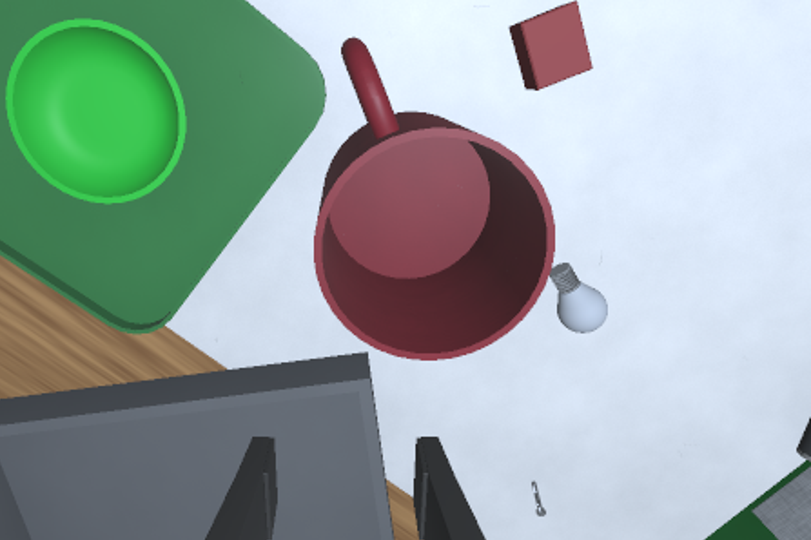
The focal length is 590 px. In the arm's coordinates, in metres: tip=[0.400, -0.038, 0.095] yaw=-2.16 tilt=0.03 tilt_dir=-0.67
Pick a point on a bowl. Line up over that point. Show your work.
Bowl: at (95, 111)
Where the gripper would land: (344, 295)
Gap right in the picture ~ -0.120 m
Gap up in the picture ~ 0.097 m
Picture right, in the arm's axes = (cos(yaw), sin(yaw)) = (cos(-2.16), sin(-2.16)) = (-0.556, -0.831)
Picture up, in the arm's axes = (-sin(yaw), cos(yaw)) = (0.831, -0.556)
Move = gap right * picture right + gap up * picture up = -0.120 * (-0.556, -0.831) + 0.097 * (0.831, -0.556) = (0.147, 0.046) m
Target = tip + move = (0.400, -0.038) + (0.147, 0.046) = (0.547, 0.008) m
Length of the move = sqrt(0.147**2 + 0.046**2) = 0.154 m
Lined up already (within 0.02 m)? 0.154 >= 0.02, so no
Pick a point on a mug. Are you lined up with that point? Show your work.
Mug: at (427, 231)
Where the gripper would land: (344, 295)
Gap right in the picture ~ 0.043 m
Gap up in the picture ~ 0.037 m
Picture right, in the arm's axes = (cos(yaw), sin(yaw)) = (cos(-2.16), sin(-2.16)) = (-0.556, -0.831)
Picture up, in the arm's axes = (-sin(yaw), cos(yaw)) = (0.831, -0.556)
Move = gap right * picture right + gap up * picture up = 0.043 * (-0.556, -0.831) + 0.037 * (0.831, -0.556) = (0.007, -0.056) m
Target = tip + move = (0.400, -0.038) + (0.007, -0.056) = (0.407, -0.094) m
Length of the move = sqrt(0.007**2 + (-0.056)**2) = 0.056 m
Lined up (within 0.02 m)? 0.056 >= 0.02, so no
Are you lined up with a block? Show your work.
Block: at (550, 46)
Where the gripper would land: (344, 295)
Gap right in the picture ~ 0.091 m
Gap up in the picture ~ 0.125 m
Picture right, in the arm's axes = (cos(yaw), sin(yaw)) = (cos(-2.16), sin(-2.16)) = (-0.556, -0.831)
Picture up, in the arm's axes = (-sin(yaw), cos(yaw)) = (0.831, -0.556)
Move = gap right * picture right + gap up * picture up = 0.091 * (-0.556, -0.831) + 0.125 * (0.831, -0.556) = (0.053, -0.145) m
Target = tip + move = (0.400, -0.038) + (0.053, -0.145) = (0.453, -0.183) m
Length of the move = sqrt(0.053**2 + (-0.145)**2) = 0.154 m
Lined up (within 0.02 m)? 0.154 >= 0.02, so no
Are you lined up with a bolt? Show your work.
Bolt: at (537, 499)
Where the gripper would land: (344, 295)
Gap right in the picture ~ 0.119 m
Gap up in the picture ~ -0.133 m
Picture right, in the arm's axes = (cos(yaw), sin(yaw)) = (cos(-2.16), sin(-2.16)) = (-0.556, -0.831)
Picture up, in the arm's axes = (-sin(yaw), cos(yaw)) = (0.831, -0.556)
Move = gap right * picture right + gap up * picture up = 0.119 * (-0.556, -0.831) + (-0.133) * (0.831, -0.556) = (-0.177, -0.025) m
Target = tip + move = (0.400, -0.038) + (-0.177, -0.025) = (0.223, -0.063) m
Length of the move = sqrt((-0.177)**2 + (-0.025)**2) = 0.179 m
Lined up (within 0.02 m)? 0.179 >= 0.02, so no
